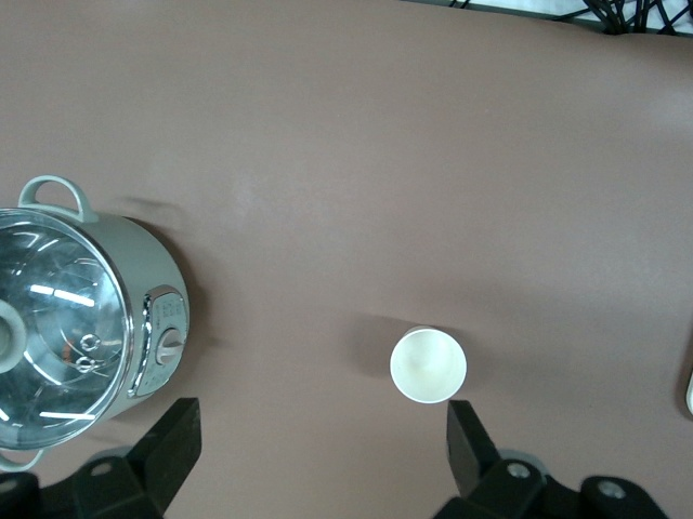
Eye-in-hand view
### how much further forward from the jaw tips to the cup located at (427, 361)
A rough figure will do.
Approximately 0.28 meters

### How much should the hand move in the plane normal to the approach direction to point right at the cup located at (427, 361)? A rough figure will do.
Right 0.09 meters, down 0.07 meters

